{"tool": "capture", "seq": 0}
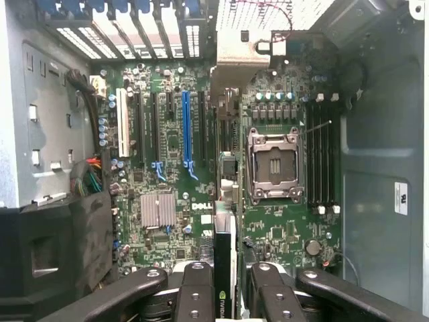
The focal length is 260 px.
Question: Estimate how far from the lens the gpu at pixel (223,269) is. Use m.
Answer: Its depth is about 0.123 meters.

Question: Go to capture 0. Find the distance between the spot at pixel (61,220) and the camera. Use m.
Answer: Roughly 0.227 meters.

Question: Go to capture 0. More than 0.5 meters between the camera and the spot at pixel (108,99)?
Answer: No.

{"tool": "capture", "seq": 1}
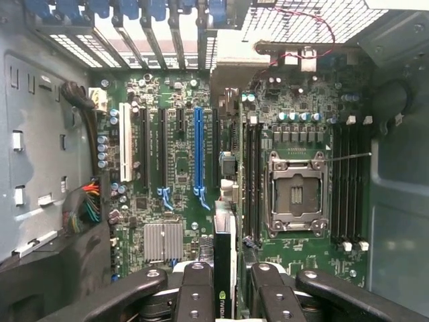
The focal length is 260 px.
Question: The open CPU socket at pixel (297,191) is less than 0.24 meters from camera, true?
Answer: No.

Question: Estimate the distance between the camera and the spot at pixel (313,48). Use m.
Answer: Looks like 0.277 meters.

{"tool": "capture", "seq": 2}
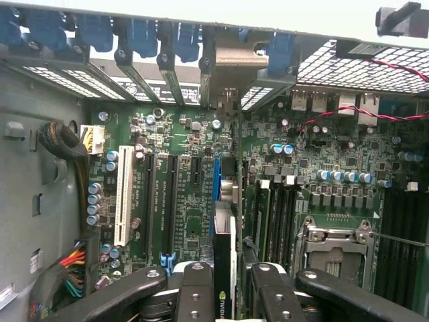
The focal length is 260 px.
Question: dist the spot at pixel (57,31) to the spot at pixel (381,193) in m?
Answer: They're about 0.279 meters apart.

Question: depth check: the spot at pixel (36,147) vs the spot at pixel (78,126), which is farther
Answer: I'd go with the spot at pixel (78,126).

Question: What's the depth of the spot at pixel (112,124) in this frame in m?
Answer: Its depth is about 0.233 meters.

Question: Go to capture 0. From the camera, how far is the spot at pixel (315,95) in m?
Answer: The depth is 0.352 meters.

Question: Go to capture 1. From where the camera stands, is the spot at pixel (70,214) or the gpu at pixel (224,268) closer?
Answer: The gpu at pixel (224,268) is nearer the lens.

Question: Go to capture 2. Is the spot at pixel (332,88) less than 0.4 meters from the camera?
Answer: Yes.

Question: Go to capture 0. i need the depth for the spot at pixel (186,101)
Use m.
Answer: I'd estimate 0.342 meters.

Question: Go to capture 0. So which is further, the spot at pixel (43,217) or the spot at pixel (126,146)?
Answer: The spot at pixel (126,146) is deeper.

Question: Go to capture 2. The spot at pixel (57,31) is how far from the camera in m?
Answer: Roughly 0.114 meters.

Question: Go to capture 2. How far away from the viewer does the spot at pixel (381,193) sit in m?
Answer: That's 0.249 meters.

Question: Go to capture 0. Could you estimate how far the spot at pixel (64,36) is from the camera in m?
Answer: That's 0.261 meters.

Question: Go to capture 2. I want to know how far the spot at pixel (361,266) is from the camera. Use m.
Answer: Maybe 0.251 meters.

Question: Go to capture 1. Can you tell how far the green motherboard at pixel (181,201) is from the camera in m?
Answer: Close to 0.308 meters.

